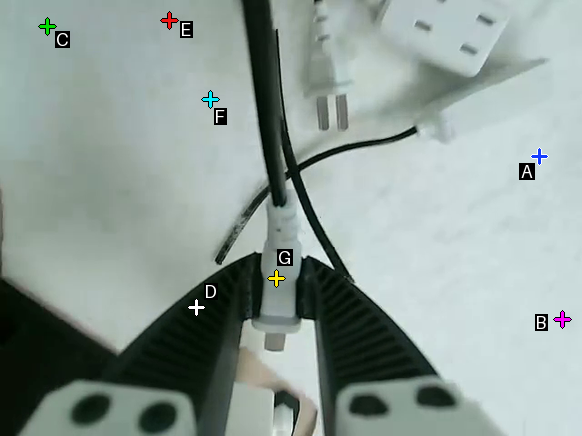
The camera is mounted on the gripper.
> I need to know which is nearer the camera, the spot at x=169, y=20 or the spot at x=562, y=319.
the spot at x=169, y=20
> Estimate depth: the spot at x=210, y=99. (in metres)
0.201 meters
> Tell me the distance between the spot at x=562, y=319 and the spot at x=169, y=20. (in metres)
0.270 meters
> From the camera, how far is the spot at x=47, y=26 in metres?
0.189 meters
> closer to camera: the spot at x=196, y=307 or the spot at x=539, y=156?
the spot at x=196, y=307
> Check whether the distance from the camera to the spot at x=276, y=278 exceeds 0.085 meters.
yes
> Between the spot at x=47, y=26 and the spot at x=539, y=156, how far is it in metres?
0.246 meters
